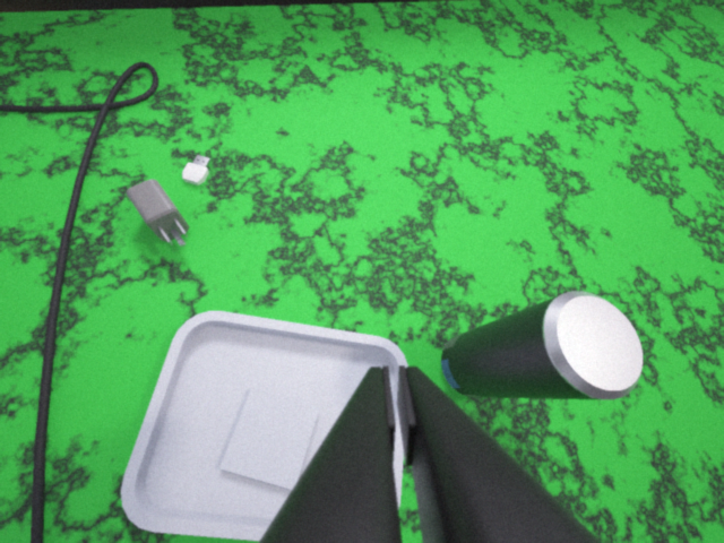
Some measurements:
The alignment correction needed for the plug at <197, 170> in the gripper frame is 0.159 metres to the left and 0.032 metres up.
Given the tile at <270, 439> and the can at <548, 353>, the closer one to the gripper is the can.
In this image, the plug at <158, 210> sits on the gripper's left.
